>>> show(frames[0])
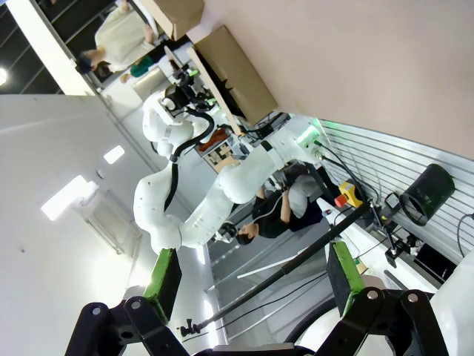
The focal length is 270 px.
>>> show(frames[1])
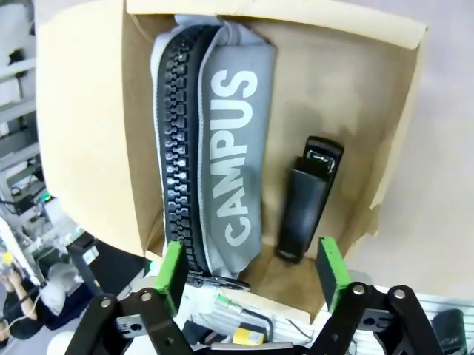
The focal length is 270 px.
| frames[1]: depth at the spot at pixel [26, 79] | 1.72 m |
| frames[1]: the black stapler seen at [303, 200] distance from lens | 0.21 m |
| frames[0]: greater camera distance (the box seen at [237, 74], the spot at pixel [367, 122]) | the box seen at [237, 74] |
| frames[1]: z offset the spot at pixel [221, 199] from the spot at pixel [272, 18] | 0.10 m |
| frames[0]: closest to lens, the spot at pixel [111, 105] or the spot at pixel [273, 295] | the spot at pixel [273, 295] |
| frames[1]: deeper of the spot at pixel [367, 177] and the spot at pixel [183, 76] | the spot at pixel [367, 177] |
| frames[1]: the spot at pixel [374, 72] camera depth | 0.18 m |
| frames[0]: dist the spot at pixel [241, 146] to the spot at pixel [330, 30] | 3.07 m |
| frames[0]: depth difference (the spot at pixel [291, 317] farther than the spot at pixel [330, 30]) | 3.16 m |
